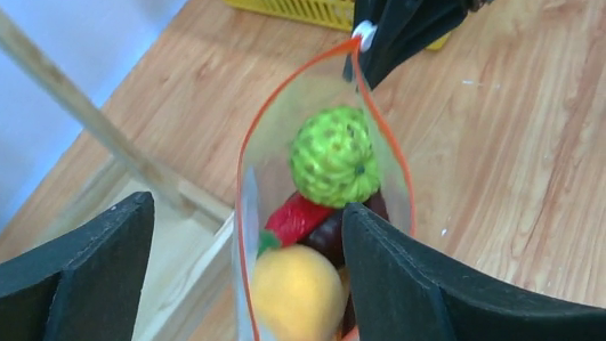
Input: Tell me how wide the yellow fruit near (x=298, y=294) is.
Output: Close to 3.1 in.
Input: closer to camera: the red pepper or the green bumpy ball?
Output: The green bumpy ball, I think.
Input: I'm about to grab the green bumpy ball. How wide is it?
Output: Roughly 2.3 in.
Input: how far away is the yellow fruit near (x=298, y=294) from the camera in this shot
Output: Somewhere near 12.8 in.
